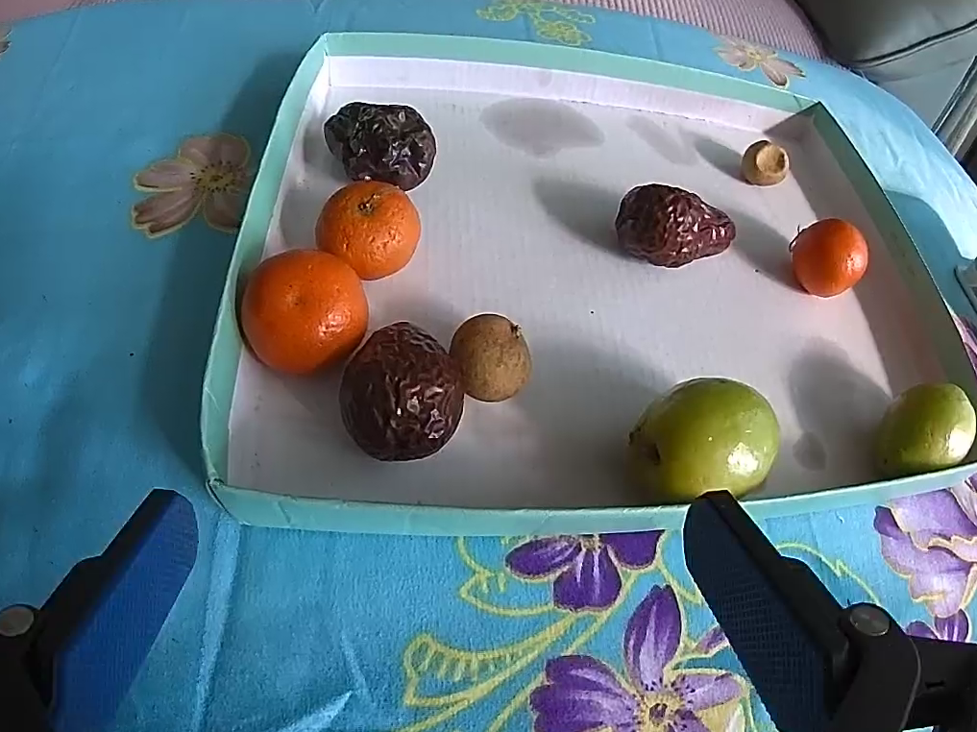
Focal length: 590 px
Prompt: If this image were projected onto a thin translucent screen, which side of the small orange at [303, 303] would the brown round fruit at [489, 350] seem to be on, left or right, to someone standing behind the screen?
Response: Left.

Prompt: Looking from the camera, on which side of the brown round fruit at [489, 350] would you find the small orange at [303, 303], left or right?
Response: Left.

